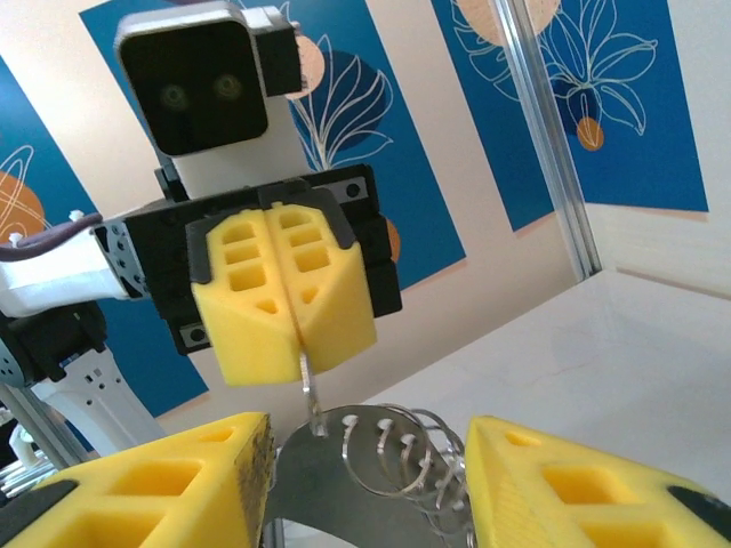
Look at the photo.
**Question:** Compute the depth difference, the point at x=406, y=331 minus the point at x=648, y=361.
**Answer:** Around 27.2 cm deeper.

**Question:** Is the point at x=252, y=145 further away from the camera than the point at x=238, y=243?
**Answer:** Yes.

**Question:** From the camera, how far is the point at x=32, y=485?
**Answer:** Somewhere near 103.8 cm.

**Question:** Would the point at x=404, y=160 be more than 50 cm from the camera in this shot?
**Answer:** Yes.

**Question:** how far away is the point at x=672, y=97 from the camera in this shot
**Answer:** Maybe 60.1 cm.

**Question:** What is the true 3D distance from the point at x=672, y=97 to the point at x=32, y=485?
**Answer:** 146.4 cm

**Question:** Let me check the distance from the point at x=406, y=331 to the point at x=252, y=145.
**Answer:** My estimate is 72.1 cm.

